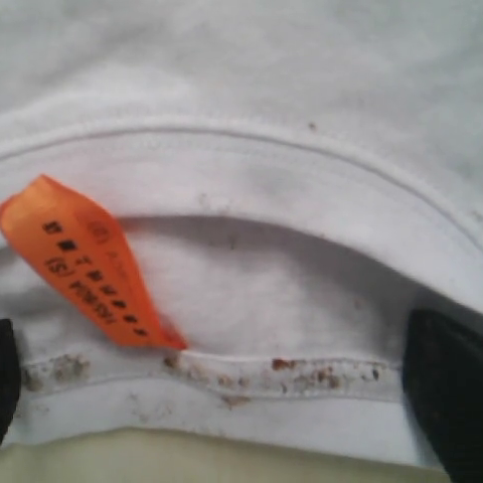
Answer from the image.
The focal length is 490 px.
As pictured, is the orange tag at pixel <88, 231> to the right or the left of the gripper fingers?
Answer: Left
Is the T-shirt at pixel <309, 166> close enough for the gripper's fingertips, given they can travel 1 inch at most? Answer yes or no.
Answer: No
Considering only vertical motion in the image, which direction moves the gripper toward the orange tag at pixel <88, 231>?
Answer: Up
